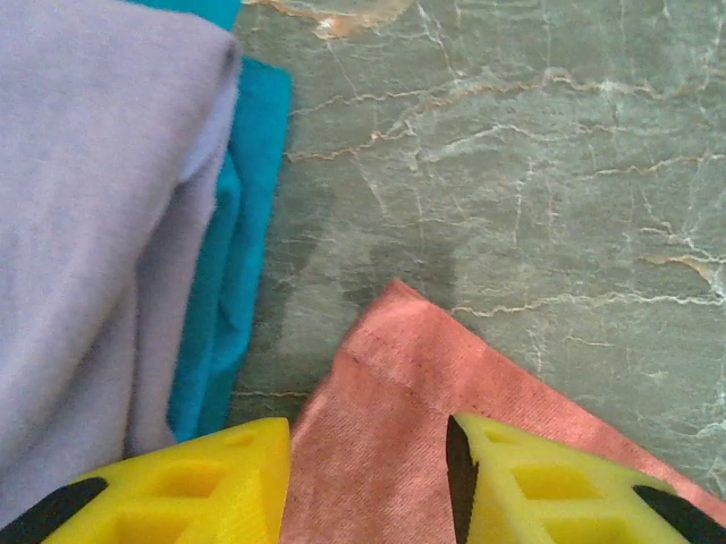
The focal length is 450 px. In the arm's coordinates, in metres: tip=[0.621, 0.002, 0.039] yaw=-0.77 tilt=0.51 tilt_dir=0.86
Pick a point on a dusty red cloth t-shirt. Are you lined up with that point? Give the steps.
Dusty red cloth t-shirt: at (386, 374)
Spot straight below the gripper: (366, 416)
Offset right in the image ≈ 0.005 m
Offset up in the image ≈ 0.011 m
Image right, in the arm's axes = (cos(yaw), sin(yaw)) = (cos(-0.77), sin(-0.77)) = (0.718, -0.696)
Image up, in the arm's axes = (-sin(yaw), cos(yaw)) = (0.696, 0.718)
Move = offset right · image right + offset up · image up = 0.005 · (0.718, -0.696) + 0.011 · (0.696, 0.718) = (0.011, 0.004) m
New position = tip + move = (0.621, 0.002) + (0.011, 0.004) = (0.632, 0.006) m
Length of the move = √(0.011² + 0.004²) = 0.012 m
Lined up (within 0.02 m)? 0.012 < 0.02, so yes
